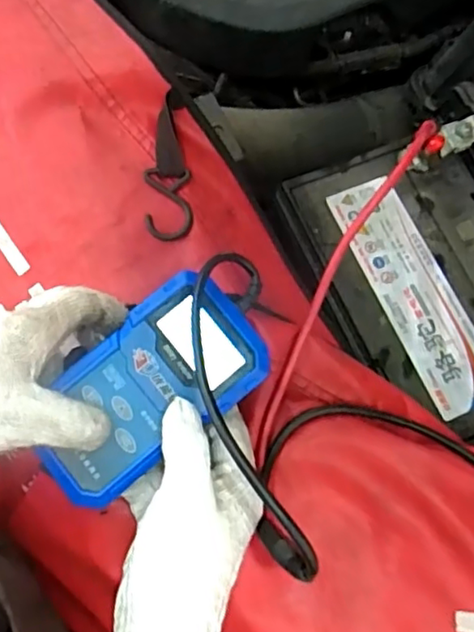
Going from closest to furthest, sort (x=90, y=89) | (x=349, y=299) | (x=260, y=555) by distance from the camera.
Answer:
(x=260, y=555) → (x=90, y=89) → (x=349, y=299)

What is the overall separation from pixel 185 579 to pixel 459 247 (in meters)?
0.363

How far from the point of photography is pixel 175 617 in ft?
1.032

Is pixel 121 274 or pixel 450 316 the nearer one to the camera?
pixel 121 274

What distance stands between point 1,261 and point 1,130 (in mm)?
104

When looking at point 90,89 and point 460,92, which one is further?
point 460,92

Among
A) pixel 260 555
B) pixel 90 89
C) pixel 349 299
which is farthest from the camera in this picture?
pixel 349 299

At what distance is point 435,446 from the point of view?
0.419 meters

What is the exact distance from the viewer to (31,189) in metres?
0.438

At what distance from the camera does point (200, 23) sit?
0.635 m

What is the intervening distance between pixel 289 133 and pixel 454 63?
6.90 inches

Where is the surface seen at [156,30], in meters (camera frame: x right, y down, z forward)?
(-0.094, -0.334, 0.679)

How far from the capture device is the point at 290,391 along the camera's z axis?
431 millimetres

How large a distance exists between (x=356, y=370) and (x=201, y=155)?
0.187 m

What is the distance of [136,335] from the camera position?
1.233 ft

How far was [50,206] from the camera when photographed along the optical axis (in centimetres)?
43.5

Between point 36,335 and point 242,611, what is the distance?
203 mm

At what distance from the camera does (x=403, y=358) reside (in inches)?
20.33

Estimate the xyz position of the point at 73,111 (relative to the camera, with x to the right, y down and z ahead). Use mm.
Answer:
(-124, -155, 438)

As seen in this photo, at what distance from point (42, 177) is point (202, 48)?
0.316 meters

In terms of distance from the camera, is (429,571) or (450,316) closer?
(429,571)

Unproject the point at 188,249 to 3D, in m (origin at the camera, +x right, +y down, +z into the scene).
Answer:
(-0.036, -0.048, 0.431)

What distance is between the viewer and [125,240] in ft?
1.393
